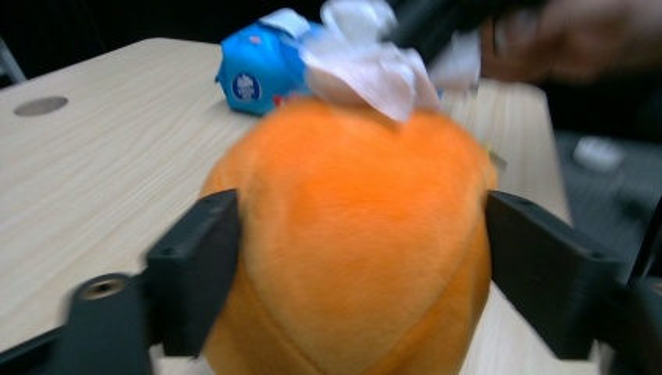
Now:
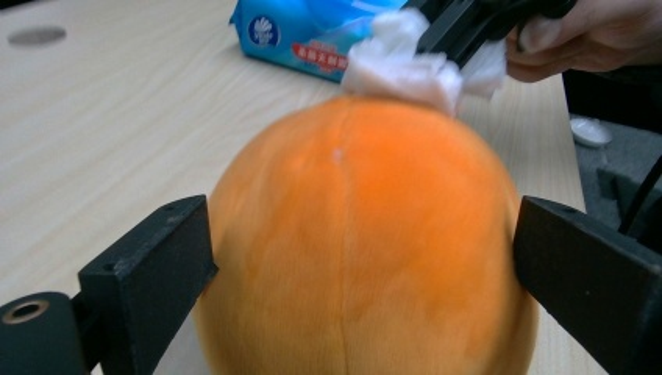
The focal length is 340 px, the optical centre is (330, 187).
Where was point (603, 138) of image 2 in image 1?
[614, 157]
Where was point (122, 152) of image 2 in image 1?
[106, 212]
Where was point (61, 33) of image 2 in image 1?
[64, 102]
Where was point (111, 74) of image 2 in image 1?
[104, 136]
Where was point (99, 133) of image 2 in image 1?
[86, 195]
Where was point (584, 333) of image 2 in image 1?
on the gripper
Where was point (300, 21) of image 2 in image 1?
[278, 75]
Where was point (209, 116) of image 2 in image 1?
[193, 171]
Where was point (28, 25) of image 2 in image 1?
[36, 97]
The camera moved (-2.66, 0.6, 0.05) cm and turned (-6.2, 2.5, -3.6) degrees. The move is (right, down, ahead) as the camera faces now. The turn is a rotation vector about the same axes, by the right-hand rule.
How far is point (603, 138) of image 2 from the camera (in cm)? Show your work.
Match in image 1: (614, 157)
Lens distortion: small
Corrected for the turn = (614, 157) rotated by (6.2, -2.5, 3.6) degrees = (595, 138)
Parallax in x = 595 − 603 = -8 px, too small to triangulate
Estimated depth ≈ 133.2 cm
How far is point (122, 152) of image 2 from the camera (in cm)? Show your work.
Match in image 1: (106, 212)
Lens distortion: small
Corrected for the turn = (106, 212) rotated by (6.2, -2.5, 3.6) degrees = (84, 160)
Parallax in x = 84 − 122 = -38 px
Pixels from centre = 84 − 330 = -246 px
Depth = (focal length × move right − pixels from centre × move ahead) ÷ parallax = (340 × (-2.66) − (-246) × 0.05) ÷ (-38) = (-904.4 − (-12.3)) ÷ (-38) = -892.1 ÷ (-38) = 23.5 cm
